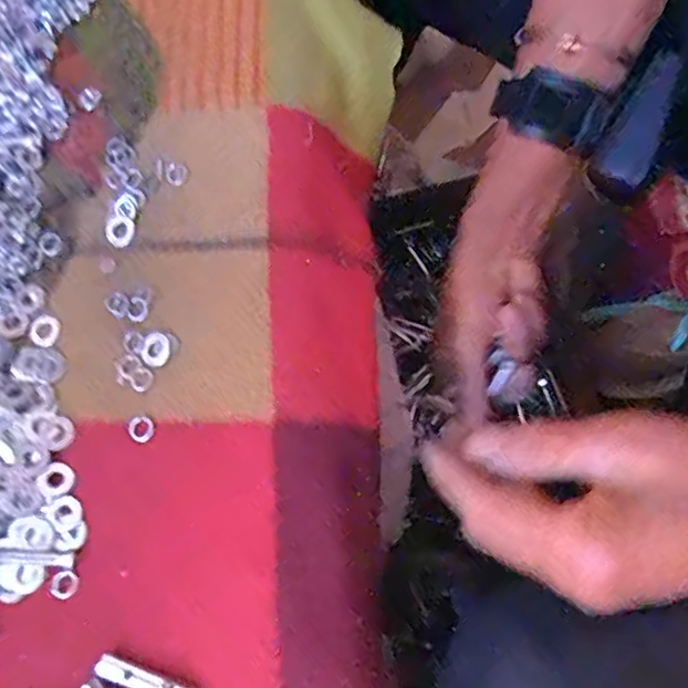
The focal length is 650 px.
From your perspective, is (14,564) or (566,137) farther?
(566,137)

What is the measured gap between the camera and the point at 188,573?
296 millimetres

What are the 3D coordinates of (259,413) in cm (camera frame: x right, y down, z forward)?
(-4.0, 3.3, 30.8)

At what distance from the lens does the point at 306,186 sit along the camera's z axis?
0.348 metres

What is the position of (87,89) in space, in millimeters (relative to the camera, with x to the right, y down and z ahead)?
(-144, -143, 367)

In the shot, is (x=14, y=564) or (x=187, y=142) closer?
(x=14, y=564)

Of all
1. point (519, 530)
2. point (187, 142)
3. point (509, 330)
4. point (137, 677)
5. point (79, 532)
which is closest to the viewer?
point (519, 530)

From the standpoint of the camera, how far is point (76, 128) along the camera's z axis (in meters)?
0.365

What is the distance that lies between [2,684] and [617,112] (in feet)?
1.380

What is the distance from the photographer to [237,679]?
0.925 ft

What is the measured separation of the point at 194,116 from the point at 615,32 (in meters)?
0.232

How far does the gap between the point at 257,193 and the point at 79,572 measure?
0.203 metres

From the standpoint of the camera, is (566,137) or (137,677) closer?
(137,677)

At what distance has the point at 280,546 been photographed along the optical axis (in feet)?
0.961

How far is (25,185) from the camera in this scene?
1.188ft

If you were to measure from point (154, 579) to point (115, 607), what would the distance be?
0.069 ft

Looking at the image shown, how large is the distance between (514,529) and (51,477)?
0.718 ft

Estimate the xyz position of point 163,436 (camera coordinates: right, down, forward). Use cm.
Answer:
(-8.7, 4.4, 31.4)

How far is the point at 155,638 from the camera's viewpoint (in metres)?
0.289

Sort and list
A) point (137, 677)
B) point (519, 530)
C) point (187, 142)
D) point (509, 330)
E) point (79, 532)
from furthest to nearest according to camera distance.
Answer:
point (509, 330)
point (187, 142)
point (79, 532)
point (137, 677)
point (519, 530)

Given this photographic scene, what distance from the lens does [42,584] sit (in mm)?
303

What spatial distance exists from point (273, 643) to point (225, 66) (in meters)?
0.300

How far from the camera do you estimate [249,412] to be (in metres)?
0.309
